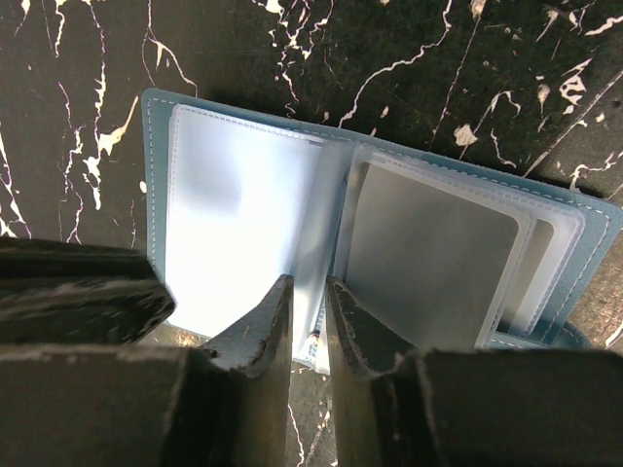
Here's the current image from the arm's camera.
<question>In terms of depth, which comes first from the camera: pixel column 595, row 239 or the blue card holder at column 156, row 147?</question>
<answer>Pixel column 595, row 239.</answer>
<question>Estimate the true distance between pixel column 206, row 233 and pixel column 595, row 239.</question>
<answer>13.1cm.</answer>
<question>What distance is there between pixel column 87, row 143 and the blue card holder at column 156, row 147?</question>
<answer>5.6cm.</answer>
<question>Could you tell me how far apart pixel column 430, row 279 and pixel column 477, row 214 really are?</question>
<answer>2.5cm.</answer>
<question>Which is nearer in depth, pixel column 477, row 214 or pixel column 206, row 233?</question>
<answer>Pixel column 477, row 214.</answer>
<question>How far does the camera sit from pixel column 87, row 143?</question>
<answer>17.7cm.</answer>
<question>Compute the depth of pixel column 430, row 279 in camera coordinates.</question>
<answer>12.2cm.</answer>
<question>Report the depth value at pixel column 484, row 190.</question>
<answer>10.9cm.</answer>
